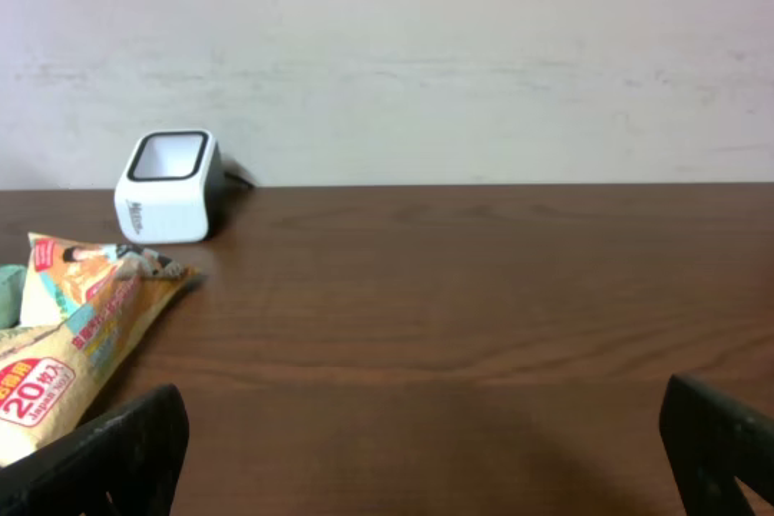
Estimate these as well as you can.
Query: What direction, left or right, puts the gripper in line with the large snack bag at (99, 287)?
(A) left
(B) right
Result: A
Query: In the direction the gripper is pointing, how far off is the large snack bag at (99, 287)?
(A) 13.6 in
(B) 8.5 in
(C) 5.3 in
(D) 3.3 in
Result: B
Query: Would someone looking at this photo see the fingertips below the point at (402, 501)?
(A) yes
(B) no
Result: B
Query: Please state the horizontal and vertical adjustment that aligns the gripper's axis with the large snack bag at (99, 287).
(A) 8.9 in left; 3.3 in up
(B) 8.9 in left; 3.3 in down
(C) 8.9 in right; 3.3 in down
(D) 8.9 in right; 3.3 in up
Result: B
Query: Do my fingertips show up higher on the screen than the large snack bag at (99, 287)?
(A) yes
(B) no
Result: B
